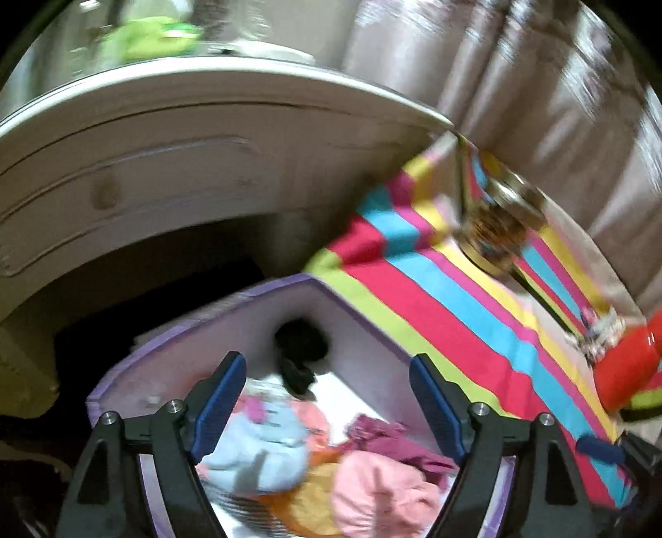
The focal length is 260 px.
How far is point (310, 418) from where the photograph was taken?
0.237 meters

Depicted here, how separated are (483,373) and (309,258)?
0.316 meters

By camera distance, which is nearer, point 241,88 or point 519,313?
point 241,88

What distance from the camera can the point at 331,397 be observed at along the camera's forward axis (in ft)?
0.915

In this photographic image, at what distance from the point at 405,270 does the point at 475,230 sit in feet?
0.559

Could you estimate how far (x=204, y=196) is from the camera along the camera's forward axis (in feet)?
0.837

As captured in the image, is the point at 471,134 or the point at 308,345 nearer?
the point at 308,345

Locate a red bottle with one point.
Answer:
[628,372]

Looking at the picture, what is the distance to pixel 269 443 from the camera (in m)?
0.165

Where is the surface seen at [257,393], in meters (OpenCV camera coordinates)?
(-0.069, 0.107, 0.227)

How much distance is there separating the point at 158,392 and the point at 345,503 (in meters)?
0.184

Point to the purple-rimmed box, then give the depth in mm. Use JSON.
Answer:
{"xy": [264, 289], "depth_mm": 225}

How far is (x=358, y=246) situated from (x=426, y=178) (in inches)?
6.96

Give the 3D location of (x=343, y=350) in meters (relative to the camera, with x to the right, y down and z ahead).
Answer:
(0.017, 0.073, 0.272)

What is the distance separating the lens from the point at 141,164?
178 millimetres

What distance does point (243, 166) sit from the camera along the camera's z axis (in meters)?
0.259

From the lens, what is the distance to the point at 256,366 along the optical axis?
276 millimetres

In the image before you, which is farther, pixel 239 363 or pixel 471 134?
pixel 471 134

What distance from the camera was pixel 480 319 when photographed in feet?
0.948

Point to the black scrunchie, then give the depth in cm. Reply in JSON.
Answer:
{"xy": [302, 343], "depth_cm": 26.8}
